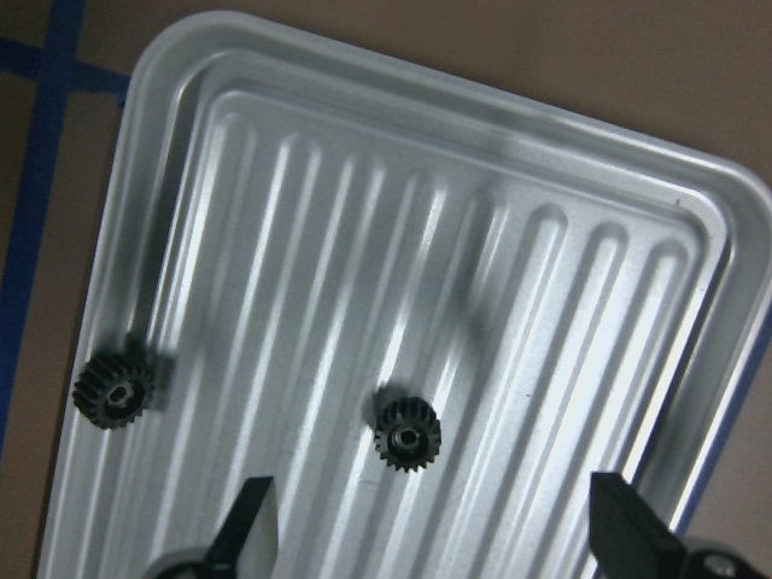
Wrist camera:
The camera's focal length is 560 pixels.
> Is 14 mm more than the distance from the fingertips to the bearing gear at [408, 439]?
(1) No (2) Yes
(1)
